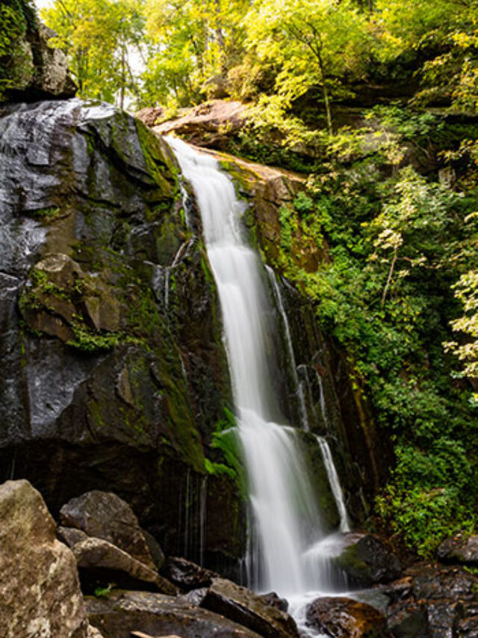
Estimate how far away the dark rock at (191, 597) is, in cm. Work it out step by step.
Opposite edges: (178, 596), (207, 591)
Real span ≈ 30.2 cm
Apparent span = sqrt((207 - 178)^2 + (596 - 591)^2) = 29 px
Focal length ≈ 430 px
Distance = focal length * real span / apparent span = 430 * 30.2 / 29 = 447.8 cm
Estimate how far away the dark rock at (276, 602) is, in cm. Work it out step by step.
Opposite edges: (259, 594), (288, 608)
Real span ≈ 36.4 cm
Apparent span = sqrt((288 - 259)^2 + (608 - 594)^2) = 32 px
Distance = focal length * real span / apparent span = 430 * 36.4 / 32 = 489.1 cm
